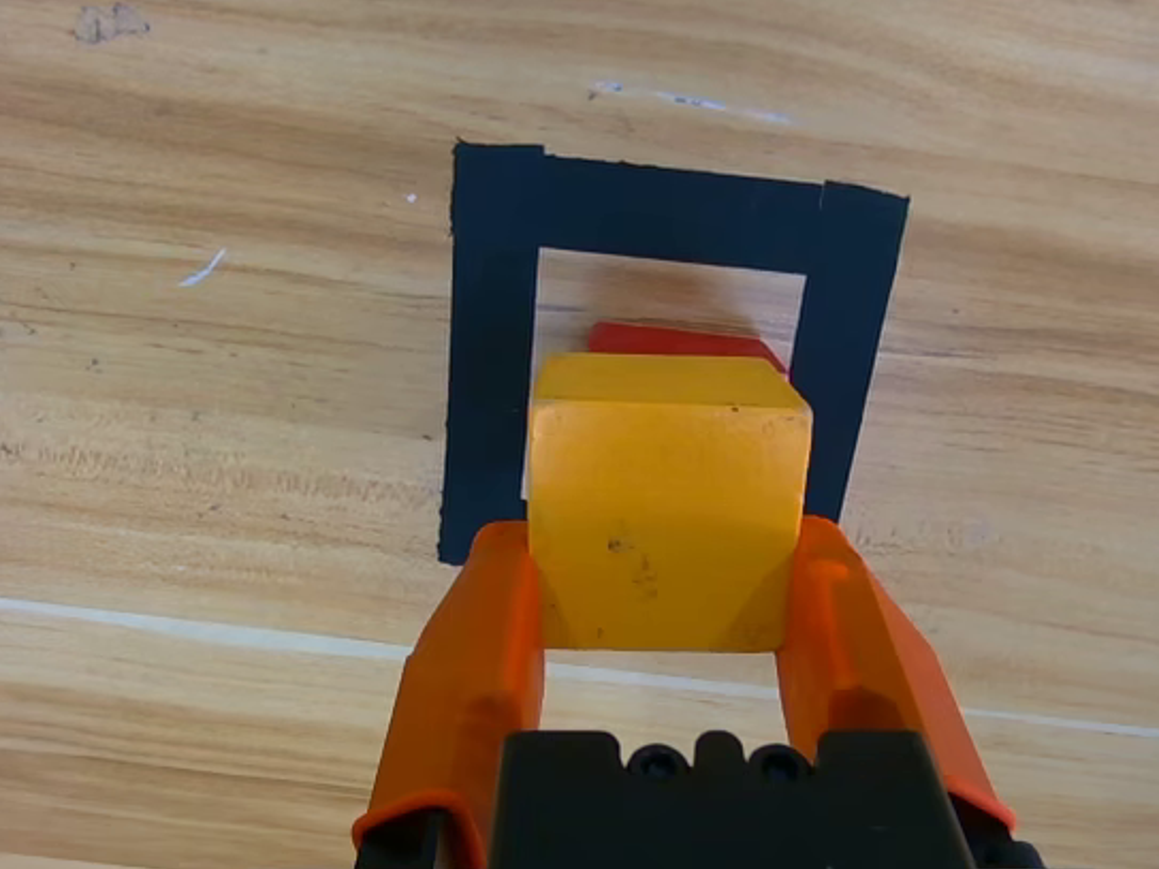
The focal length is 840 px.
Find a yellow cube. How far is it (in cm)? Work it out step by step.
Pixel: (669, 462)
Endpoints: (527, 500), (801, 505)
Size in the image = sqrt((801 - 527)**2 + (505 - 500)**2) = 274 px
True size ~ 4.0 cm
Distance from the camera = focal length * true size / size in the image = 840 * 4.0 / 274 = 12.3 cm
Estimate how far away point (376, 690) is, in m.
0.236
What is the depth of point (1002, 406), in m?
0.203
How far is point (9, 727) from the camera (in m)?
0.244
